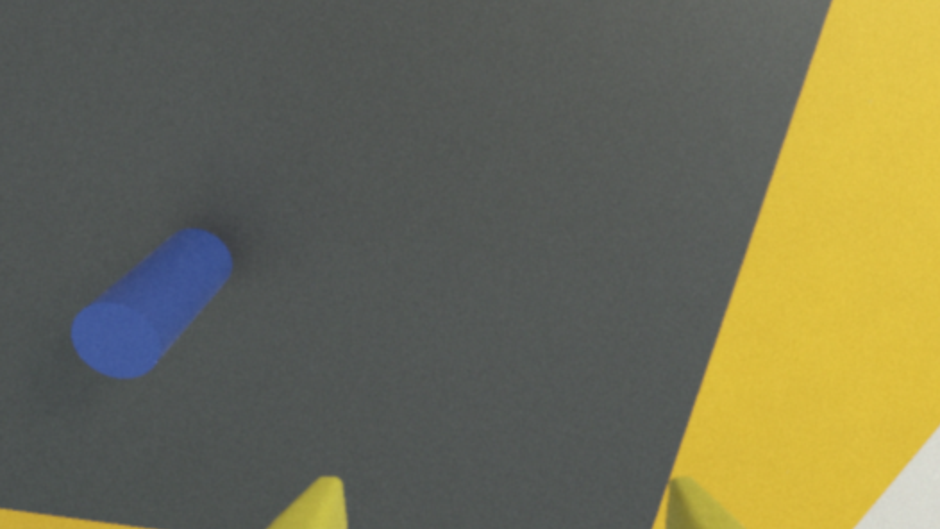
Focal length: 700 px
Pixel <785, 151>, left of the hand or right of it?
right

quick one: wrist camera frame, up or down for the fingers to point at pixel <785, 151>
up

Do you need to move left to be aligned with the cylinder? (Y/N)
Y

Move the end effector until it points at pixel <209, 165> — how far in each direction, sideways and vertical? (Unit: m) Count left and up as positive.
(+0.117, +0.019)

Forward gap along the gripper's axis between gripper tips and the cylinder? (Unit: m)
0.104

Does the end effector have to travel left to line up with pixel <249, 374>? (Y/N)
Y

